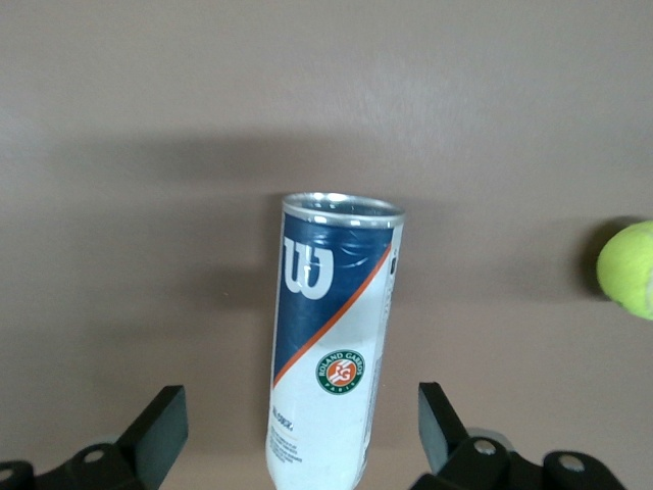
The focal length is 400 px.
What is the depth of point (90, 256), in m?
0.28
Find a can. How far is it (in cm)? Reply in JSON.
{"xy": [333, 341], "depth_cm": 23.0}
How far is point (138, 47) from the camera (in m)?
0.25
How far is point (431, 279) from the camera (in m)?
0.29
